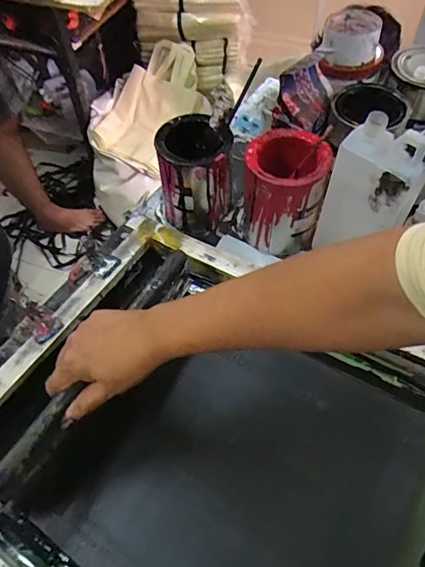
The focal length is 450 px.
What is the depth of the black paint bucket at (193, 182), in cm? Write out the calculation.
Opposite edges: (193, 113), (193, 235)
True size ~ 18.5 cm
Size in pixels = 235 - 113 = 122 px
Distance = focal length * true size / size in pixels = 450 * 18.5 / 122 = 68.2 cm
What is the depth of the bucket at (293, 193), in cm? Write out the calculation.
Opposite edges: (286, 128), (286, 256)
True size ~ 18.1 cm
Size in pixels = 256 - 128 = 128 px
Distance = focal length * true size / size in pixels = 450 * 18.1 / 128 = 63.6 cm
